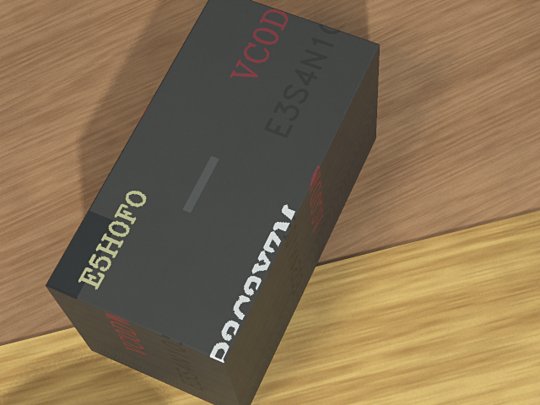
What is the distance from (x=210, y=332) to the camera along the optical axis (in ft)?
1.197

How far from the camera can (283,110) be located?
399mm

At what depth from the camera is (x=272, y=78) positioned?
40.5 cm

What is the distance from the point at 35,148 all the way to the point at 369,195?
15.0 centimetres

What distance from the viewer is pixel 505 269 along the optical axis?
0.447 m

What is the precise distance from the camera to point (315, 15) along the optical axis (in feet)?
1.669

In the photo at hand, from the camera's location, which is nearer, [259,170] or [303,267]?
[259,170]

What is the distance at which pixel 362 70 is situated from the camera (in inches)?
15.91

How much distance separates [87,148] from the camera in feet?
1.598

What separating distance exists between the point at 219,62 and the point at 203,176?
0.048 metres

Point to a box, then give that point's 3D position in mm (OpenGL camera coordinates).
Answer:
(223,200), at (-16, 1, -385)

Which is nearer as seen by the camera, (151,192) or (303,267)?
(151,192)

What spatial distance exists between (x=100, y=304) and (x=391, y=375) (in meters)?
0.126

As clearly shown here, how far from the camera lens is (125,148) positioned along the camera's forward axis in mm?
397

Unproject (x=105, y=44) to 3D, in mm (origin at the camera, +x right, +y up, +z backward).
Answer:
(-76, 74, -510)

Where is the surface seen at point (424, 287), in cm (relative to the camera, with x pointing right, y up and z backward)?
(6.3, -3.5, -44.6)

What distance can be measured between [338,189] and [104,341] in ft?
0.360

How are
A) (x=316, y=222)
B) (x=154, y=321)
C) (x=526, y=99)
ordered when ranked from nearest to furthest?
(x=154, y=321), (x=316, y=222), (x=526, y=99)
